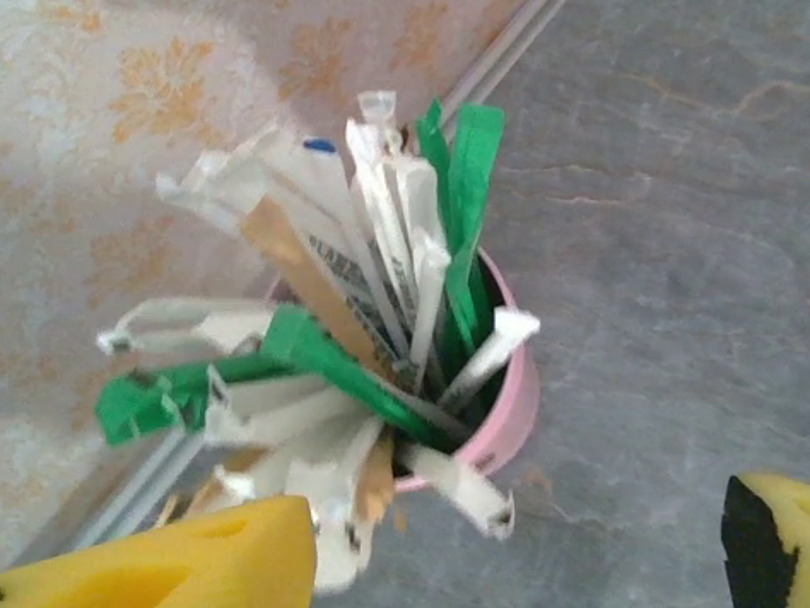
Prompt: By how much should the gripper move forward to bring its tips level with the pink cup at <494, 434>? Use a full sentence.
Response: The gripper's remaining advance to be level with the pink cup at <494, 434> is 5.2 in.

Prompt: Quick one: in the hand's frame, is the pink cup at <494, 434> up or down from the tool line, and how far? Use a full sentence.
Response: The TCP, moving up or down in the gripper's own frame to center on the pink cup at <494, 434>, needs to go 3.9 in down.

